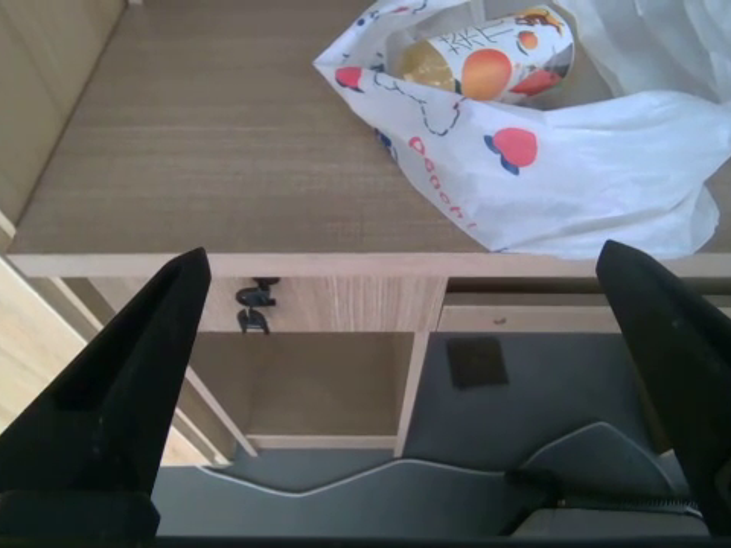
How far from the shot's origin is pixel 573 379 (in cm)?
103.6

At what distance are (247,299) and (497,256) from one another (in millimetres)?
190

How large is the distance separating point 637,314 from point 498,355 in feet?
3.250

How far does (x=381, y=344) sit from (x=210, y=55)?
0.616 metres

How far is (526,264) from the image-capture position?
358mm

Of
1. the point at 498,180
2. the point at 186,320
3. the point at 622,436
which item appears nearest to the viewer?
the point at 186,320

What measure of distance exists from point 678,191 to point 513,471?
0.745 meters

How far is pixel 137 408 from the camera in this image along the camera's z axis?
90 mm

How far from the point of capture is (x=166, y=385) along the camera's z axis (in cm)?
10.3

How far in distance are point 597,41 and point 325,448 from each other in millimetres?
786

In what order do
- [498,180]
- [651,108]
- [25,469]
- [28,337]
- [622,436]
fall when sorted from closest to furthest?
1. [25,469]
2. [651,108]
3. [498,180]
4. [28,337]
5. [622,436]

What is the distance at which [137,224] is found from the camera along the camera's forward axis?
36.4cm

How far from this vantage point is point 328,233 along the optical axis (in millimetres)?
359

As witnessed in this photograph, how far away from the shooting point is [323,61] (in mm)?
384

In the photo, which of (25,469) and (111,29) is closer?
(25,469)

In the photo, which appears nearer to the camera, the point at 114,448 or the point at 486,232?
the point at 114,448

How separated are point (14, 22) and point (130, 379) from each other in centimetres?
41.0

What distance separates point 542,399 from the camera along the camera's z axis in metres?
1.011

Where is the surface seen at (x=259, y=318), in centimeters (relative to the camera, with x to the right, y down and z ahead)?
(-8.7, 3.8, 41.1)

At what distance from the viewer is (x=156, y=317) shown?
0.101 meters

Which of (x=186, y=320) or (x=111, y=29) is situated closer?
(x=186, y=320)

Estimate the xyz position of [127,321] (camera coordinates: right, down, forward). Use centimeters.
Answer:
(-4.7, 1.0, 9.8)

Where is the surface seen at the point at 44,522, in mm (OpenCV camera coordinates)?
(-42, 32, 63)
